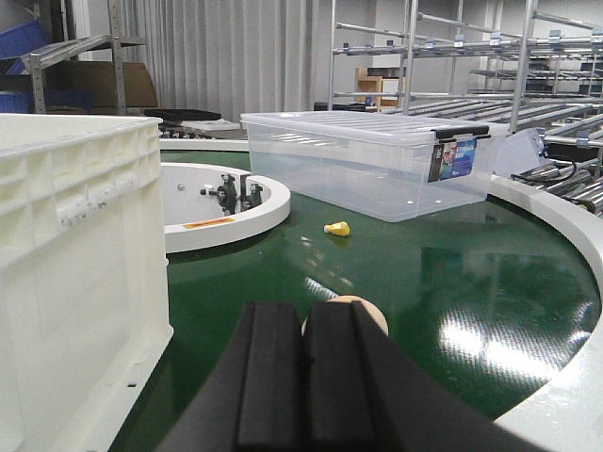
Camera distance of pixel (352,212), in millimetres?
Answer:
It's roughly 965 mm from the lens.
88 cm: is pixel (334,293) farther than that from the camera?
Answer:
nope
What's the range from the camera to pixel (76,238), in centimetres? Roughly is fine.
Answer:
The depth is 30 cm.
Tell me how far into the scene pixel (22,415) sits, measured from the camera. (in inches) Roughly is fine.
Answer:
The depth is 9 in.
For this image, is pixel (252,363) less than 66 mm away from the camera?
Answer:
nope
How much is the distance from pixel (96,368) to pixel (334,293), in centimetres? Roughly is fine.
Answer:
About 31 cm apart.
